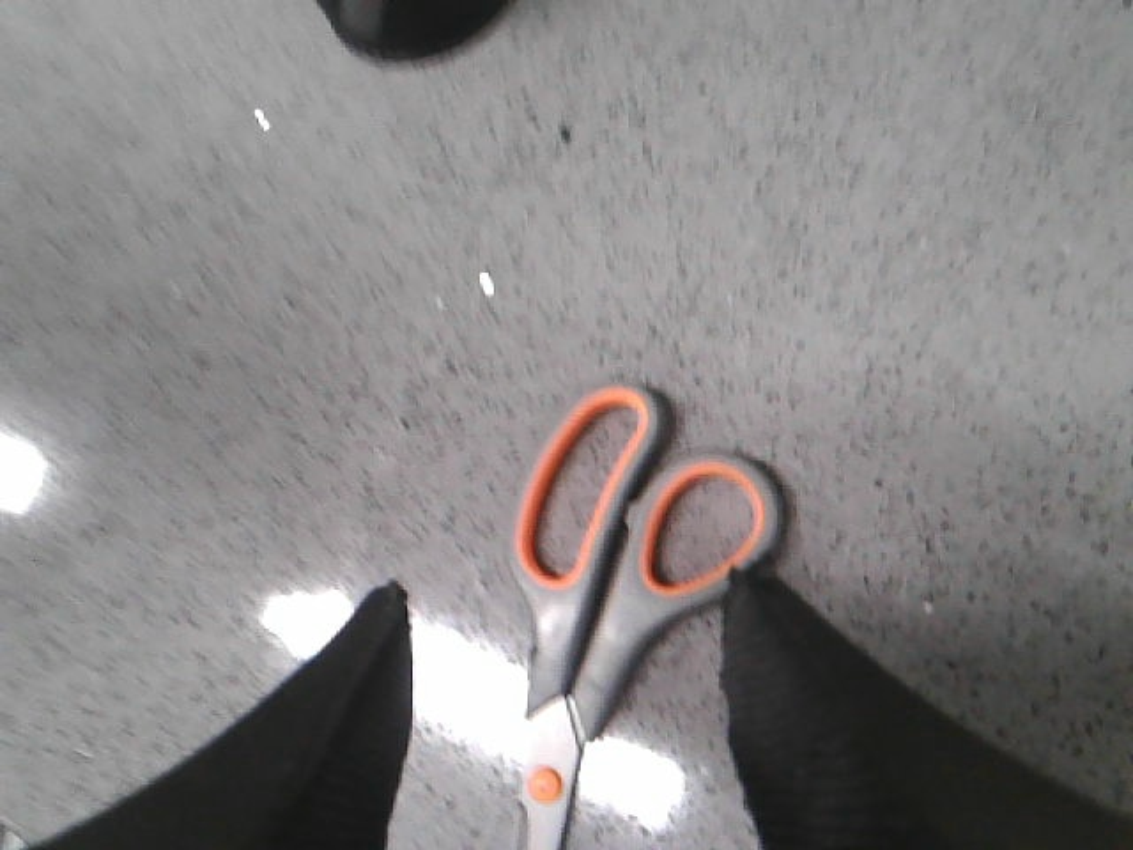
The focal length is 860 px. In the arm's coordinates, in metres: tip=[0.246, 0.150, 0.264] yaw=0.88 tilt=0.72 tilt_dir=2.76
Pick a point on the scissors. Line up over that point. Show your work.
Scissors: pixel (599, 611)
Where the gripper would land: (709, 666)
Error right in the image ≈ -0.030 m
Error up in the image ≈ 0.017 m
Image right, in the arm's axes = (cos(yaw), sin(yaw)) = (cos(0.88), sin(0.88)) = (0.637, 0.771)
Image up, in the arm's axes = (-sin(yaw), cos(yaw)) = (-0.771, 0.637)
Move = error right · image right + error up · image up = -0.030 · (0.637, 0.771) + 0.017 · (-0.771, 0.637) = (-0.032, -0.012) m
Goal = tip + move = (0.246, 0.150) + (-0.032, -0.012) = (0.214, 0.138) m
Distance to move = √((-0.032)² + (-0.012)²) = 0.034 m
Lined up before the move (within 0.02 m)? 0.034 ≥ 0.02, so no
